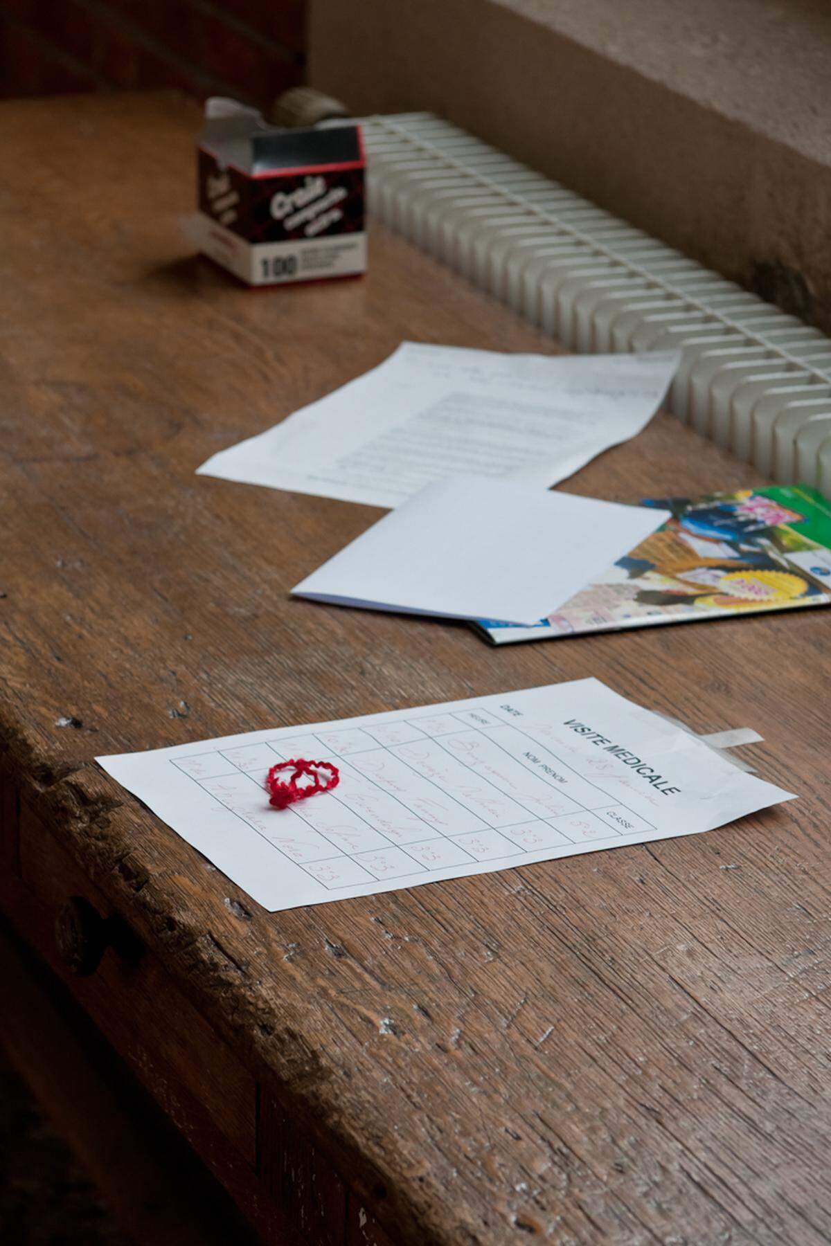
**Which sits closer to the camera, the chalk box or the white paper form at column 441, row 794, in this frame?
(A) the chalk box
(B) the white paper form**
(B) the white paper form

